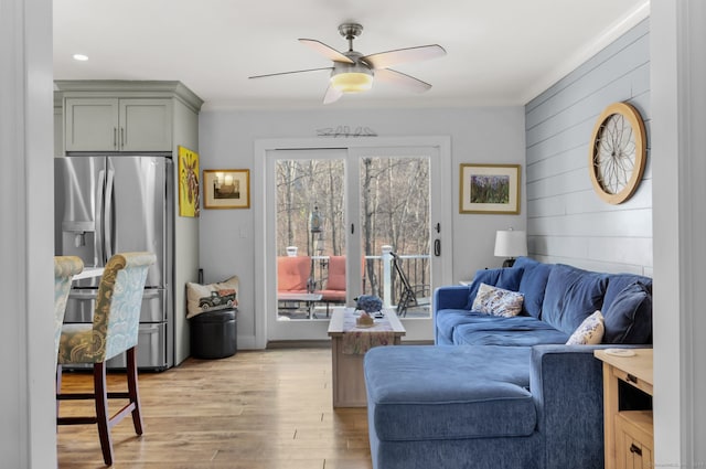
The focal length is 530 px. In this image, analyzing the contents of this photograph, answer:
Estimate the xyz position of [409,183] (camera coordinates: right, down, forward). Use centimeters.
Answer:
(58, -52, 541)

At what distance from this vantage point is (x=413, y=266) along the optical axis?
5.42m

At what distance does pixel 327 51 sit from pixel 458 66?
5.32 feet

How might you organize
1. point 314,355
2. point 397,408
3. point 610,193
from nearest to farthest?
point 397,408
point 610,193
point 314,355

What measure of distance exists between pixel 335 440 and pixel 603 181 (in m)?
2.44

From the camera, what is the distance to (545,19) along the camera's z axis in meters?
3.33

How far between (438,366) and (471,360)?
24cm

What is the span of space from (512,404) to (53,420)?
5.53ft

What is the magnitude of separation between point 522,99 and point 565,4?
217 cm

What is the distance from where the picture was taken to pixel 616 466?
2.01 metres

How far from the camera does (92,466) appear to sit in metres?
2.61

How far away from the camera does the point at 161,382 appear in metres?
4.15

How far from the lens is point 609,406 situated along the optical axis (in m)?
2.04

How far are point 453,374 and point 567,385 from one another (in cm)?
49

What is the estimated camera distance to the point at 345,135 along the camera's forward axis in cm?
536

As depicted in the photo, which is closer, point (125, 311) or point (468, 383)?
point (468, 383)

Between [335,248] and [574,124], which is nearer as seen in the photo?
[574,124]

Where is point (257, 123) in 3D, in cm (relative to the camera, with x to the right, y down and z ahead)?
(-97, -114, 537)

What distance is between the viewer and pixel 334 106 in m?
5.33

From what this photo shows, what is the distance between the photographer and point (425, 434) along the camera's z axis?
212 centimetres

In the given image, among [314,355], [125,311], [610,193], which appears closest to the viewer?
[125,311]

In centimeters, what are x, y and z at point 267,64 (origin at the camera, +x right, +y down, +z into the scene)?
(-68, -135, 418)
